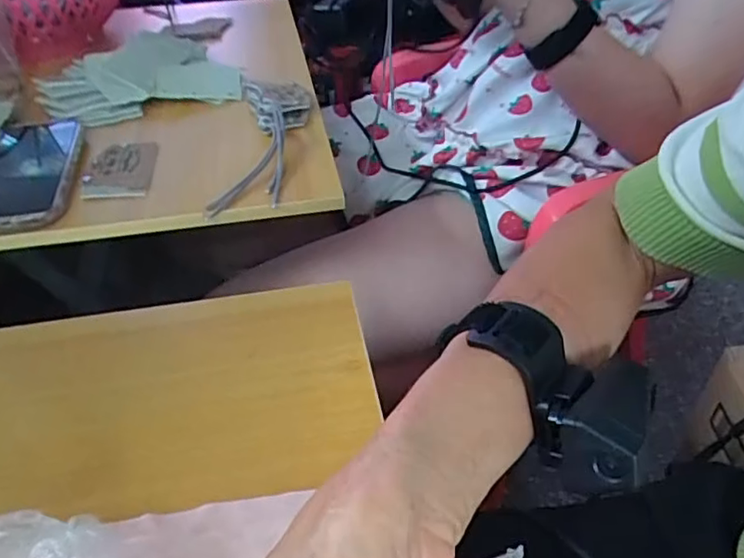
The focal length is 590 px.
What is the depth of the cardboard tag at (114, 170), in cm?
51.9
